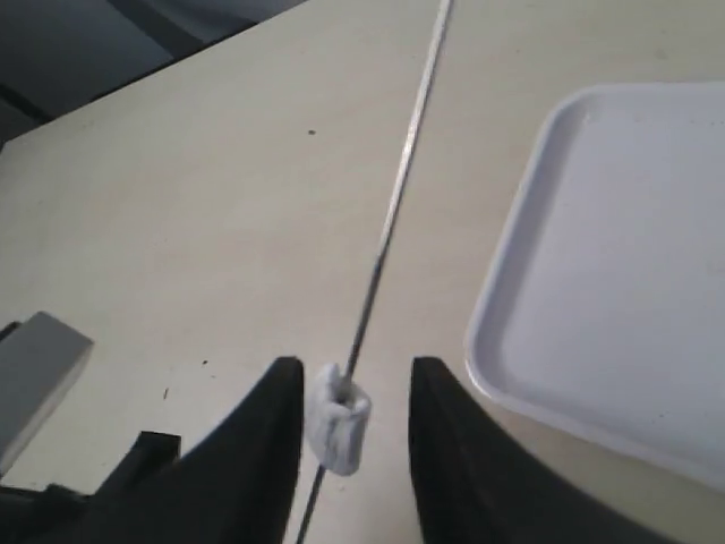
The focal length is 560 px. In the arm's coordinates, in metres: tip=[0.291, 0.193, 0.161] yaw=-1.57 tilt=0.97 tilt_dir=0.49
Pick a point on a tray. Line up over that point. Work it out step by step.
Tray: pixel (595, 339)
Where the gripper would land: (576, 471)
Gap right in the image ≈ 0.018 m
Gap up in the image ≈ 0.060 m
Image right, in the arm's axes = (cos(yaw), sin(yaw)) = (cos(-1.57), sin(-1.57)) = (0.001, -1.000)
Image up, in the arm's axes = (-sin(yaw), cos(yaw)) = (1.000, 0.001)
Move = gap right · image right + gap up · image up = 0.018 · (0.001, -1.000) + 0.060 · (1.000, 0.001) = (0.060, -0.018) m
New position = tip + move = (0.291, 0.193) + (0.060, -0.018) = (0.351, 0.175) m
Distance to move = √(0.060² + (-0.018)²) = 0.063 m
Lined up already (within 0.02 m)? 0.063 ≥ 0.02, so no
